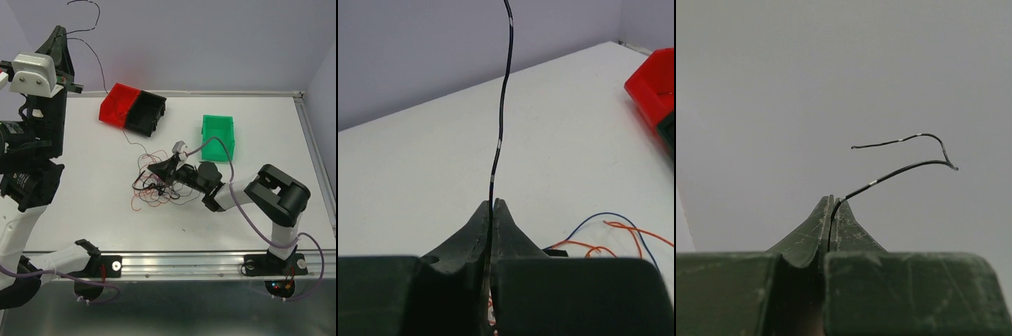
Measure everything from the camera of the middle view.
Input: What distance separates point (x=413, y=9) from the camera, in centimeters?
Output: 48.7 centimeters
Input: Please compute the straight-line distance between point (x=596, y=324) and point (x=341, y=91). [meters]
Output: 0.598 meters
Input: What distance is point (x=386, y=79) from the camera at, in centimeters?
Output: 53.4 centimeters
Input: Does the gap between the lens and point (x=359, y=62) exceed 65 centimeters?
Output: Nope
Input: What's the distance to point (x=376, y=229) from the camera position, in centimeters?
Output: 34.2 centimeters
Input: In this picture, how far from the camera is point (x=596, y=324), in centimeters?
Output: 2.9 centimeters
